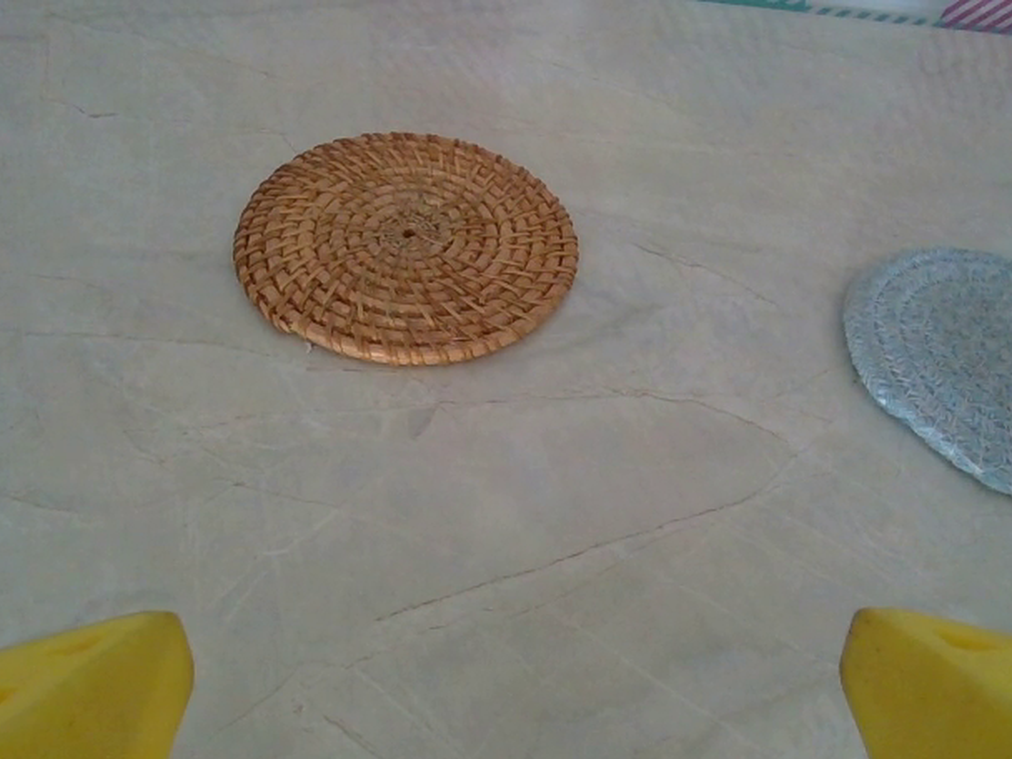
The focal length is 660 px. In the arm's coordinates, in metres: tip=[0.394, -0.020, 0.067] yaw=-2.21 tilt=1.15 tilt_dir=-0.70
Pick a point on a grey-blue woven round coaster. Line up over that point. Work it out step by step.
Grey-blue woven round coaster: pixel (961, 367)
Where the gripper would land: (485, 729)
Offset right in the picture ≈ 0.144 m
Offset up in the picture ≈ 0.102 m
Picture right, in the arm's axes = (cos(yaw), sin(yaw)) = (cos(-2.21), sin(-2.21)) = (-0.597, -0.803)
Picture up, in the arm's axes = (-sin(yaw), cos(yaw)) = (0.803, -0.597)
Move = offset right × picture right + offset up × picture up = 0.144 × (-0.597, -0.803) + 0.102 × (0.803, -0.597) = (-0.004, -0.177) m
New position = tip + move = (0.394, -0.020) + (-0.004, -0.177) = (0.390, -0.197) m
Length of the move = √((-0.004)² + (-0.177)²) = 0.177 m
Lined up before the move (within 0.02 m)? 0.177 ≥ 0.02, so no
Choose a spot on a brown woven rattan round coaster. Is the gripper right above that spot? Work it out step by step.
Brown woven rattan round coaster: pixel (406, 247)
Where the gripper would land: (485, 729)
Offset right in the picture ≈ -0.028 m
Offset up in the picture ≈ 0.136 m
Picture right, in the arm's axes = (cos(yaw), sin(yaw)) = (cos(-2.21), sin(-2.21)) = (-0.597, -0.803)
Picture up, in the arm's axes = (-sin(yaw), cos(yaw)) = (0.803, -0.597)
Move = offset right × picture right + offset up × picture up = -0.028 × (-0.597, -0.803) + 0.136 × (0.803, -0.597) = (0.126, -0.059) m
New position = tip + move = (0.394, -0.020) + (0.126, -0.059) = (0.520, -0.079) m
Length of the move = √(0.126² + (-0.059)²) = 0.139 m
Lined up (within 0.02 m)? 0.139 ≥ 0.02, so no
